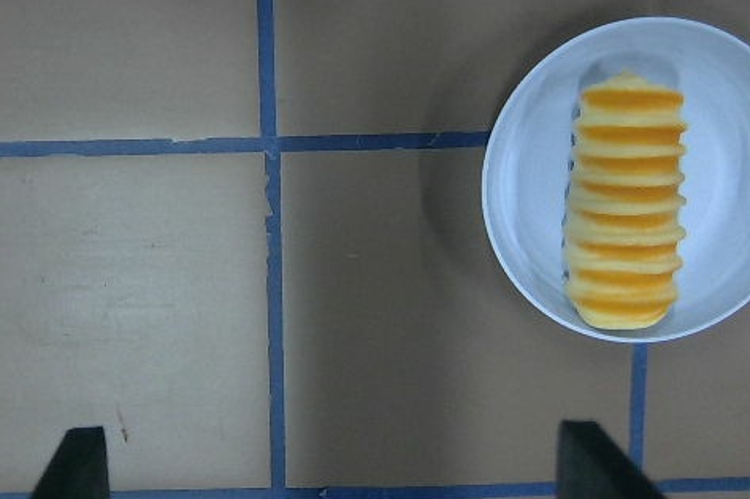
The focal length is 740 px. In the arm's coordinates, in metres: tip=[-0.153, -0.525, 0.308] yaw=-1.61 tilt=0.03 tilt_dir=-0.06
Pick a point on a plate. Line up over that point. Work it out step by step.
Plate: pixel (722, 78)
Spot straight below the gripper: (293, 223)
Error right in the picture ≈ 0.265 m
Error up in the picture ≈ 0.087 m
Picture right, in the arm's axes = (cos(yaw), sin(yaw)) = (cos(-1.61), sin(-1.61)) = (-0.039, -0.999)
Picture up, in the arm's axes = (-sin(yaw), cos(yaw)) = (0.999, -0.039)
Move = error right * picture right + error up * picture up = 0.265 * (-0.039, -0.999) + 0.087 * (0.999, -0.039) = (0.077, -0.268) m
Target = tip + move = (-0.153, -0.525) + (0.077, -0.268) = (-0.076, -0.793) m
Distance to move = sqrt(0.077^2 + (-0.268)^2) = 0.279 m
Lined up already (within 0.02 m)? 0.279 >= 0.02, so no
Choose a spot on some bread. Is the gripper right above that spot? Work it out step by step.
Bread: pixel (623, 232)
Spot straight below the gripper: (293, 223)
Error right in the picture ≈ 0.191 m
Error up in the picture ≈ -0.002 m
Picture right, in the arm's axes = (cos(yaw), sin(yaw)) = (cos(-1.61), sin(-1.61)) = (-0.039, -0.999)
Picture up, in the arm's axes = (-sin(yaw), cos(yaw)) = (0.999, -0.039)
Move = error right * picture right + error up * picture up = 0.191 * (-0.039, -0.999) + (-0.002) * (0.999, -0.039) = (-0.009, -0.191) m
Target = tip + move = (-0.153, -0.525) + (-0.009, -0.191) = (-0.162, -0.716) m
Distance to move = sqrt((-0.009)^2 + (-0.191)^2) = 0.191 m
Lined up (within 0.02 m)? 0.191 >= 0.02, so no
